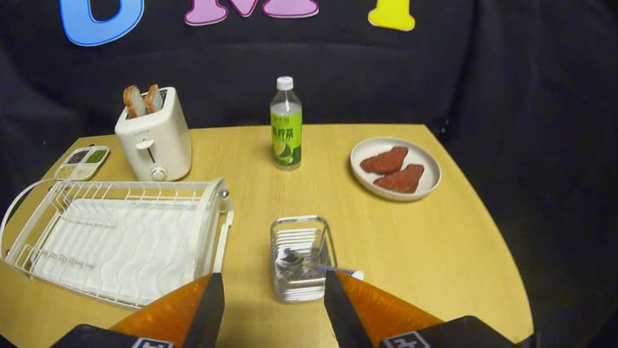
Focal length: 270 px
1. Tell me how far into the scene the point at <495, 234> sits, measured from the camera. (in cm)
42
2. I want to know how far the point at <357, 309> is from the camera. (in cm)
10
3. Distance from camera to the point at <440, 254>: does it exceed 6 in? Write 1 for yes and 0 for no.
1
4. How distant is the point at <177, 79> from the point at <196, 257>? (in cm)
58
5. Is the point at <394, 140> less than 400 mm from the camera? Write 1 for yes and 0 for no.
0
